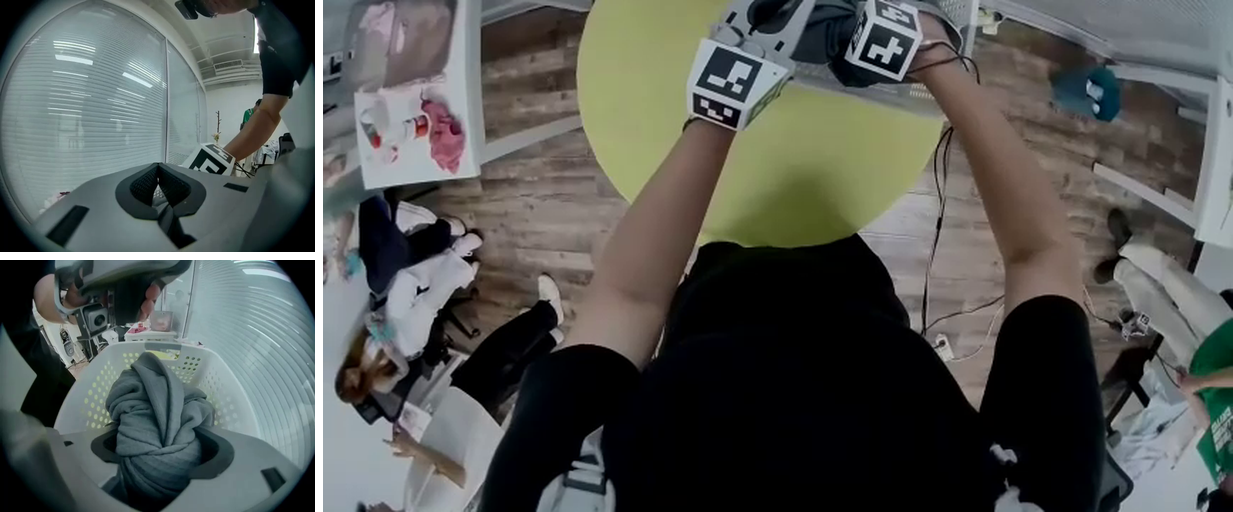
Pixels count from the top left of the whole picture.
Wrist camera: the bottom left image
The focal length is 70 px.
Give the depth of the point at (130, 347) relative to the camera.
(a) 1.6 inches (b) 3.8 inches (c) 5.8 inches (d) 2.4 inches
=> c
Give the depth of the point at (218, 409) relative to the camera.
(a) 8.8 inches (b) 4.8 inches
=> b
What depth does the camera see the white perforated basket at (207, 358) at?
(a) 1.4 inches (b) 5.9 inches (c) 3.6 inches (d) 2.2 inches
=> b
What distance separates the point at (114, 403) from the camera?
(a) 7.3 inches (b) 0.8 inches (c) 1.6 inches (d) 3.4 inches
=> d
In three-dimensional space, how far apart are the point at (186, 362) and the white perforated basket at (207, 358)?
(a) 4.0 inches (b) 2.0 inches (c) 1.0 inches
=> b
Work out how far the point at (184, 321) is from the point at (115, 434).
(a) 55.1 inches (b) 33.8 inches
=> b
For this image, determine the depth of the point at (115, 434).
(a) 2.6 inches (b) 1.6 inches
=> a
camera to the point at (186, 362) distance pls
(a) 13.3 inches (b) 6.6 inches
=> b
